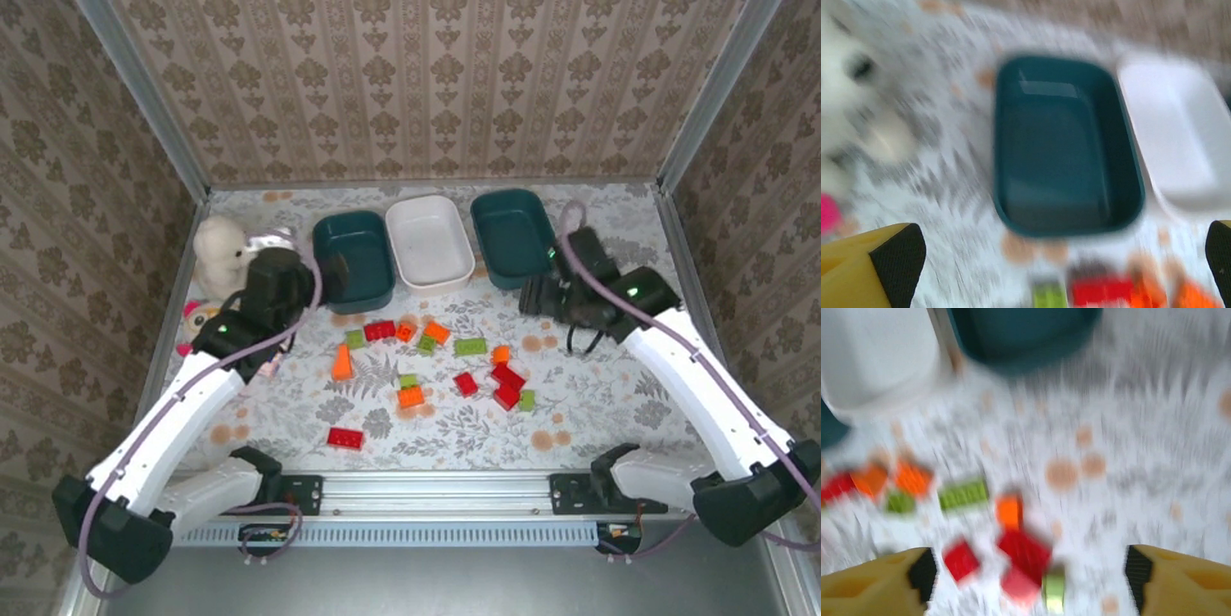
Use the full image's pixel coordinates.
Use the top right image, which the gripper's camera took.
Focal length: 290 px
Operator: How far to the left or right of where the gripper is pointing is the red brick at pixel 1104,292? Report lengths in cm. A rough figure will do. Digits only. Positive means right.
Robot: +4
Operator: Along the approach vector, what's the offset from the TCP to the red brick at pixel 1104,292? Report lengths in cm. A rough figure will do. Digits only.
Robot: 12
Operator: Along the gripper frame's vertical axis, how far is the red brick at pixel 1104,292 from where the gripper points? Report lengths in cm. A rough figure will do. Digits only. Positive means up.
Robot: -20
